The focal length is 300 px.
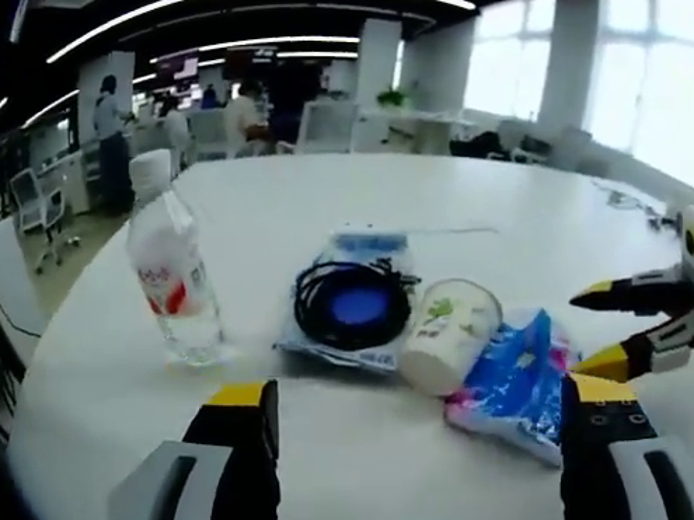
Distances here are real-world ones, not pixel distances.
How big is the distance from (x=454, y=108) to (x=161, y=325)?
16.318 feet

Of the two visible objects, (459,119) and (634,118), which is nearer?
(634,118)

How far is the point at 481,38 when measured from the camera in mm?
3159

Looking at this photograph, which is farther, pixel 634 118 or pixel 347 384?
pixel 634 118

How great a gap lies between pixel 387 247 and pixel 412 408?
0.710ft

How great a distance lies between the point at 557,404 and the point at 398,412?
0.126 metres

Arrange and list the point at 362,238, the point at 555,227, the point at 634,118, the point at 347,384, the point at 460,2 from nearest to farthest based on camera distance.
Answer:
the point at 347,384
the point at 362,238
the point at 555,227
the point at 634,118
the point at 460,2

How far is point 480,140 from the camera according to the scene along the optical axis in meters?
2.297

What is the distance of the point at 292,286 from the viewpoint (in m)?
0.335

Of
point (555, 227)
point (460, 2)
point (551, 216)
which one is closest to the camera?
point (555, 227)

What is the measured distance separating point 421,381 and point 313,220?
1.119 ft

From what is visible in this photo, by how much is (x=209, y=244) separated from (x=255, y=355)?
0.787ft

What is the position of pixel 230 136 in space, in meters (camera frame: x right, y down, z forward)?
(-1.036, -1.019, 2.257)

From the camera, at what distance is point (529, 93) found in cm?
253.8

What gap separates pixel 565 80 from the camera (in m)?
1.951

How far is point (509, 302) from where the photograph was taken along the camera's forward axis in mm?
306

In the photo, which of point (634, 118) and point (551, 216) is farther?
point (634, 118)

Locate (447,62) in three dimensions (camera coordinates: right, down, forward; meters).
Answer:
(1.563, -3.440, 4.115)

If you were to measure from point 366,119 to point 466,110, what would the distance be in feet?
6.564

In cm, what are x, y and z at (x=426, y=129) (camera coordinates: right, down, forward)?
(95.6, -166.0, 342.6)

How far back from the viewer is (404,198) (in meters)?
0.592

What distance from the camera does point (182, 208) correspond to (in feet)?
0.630

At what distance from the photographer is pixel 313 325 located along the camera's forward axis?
10.39 inches
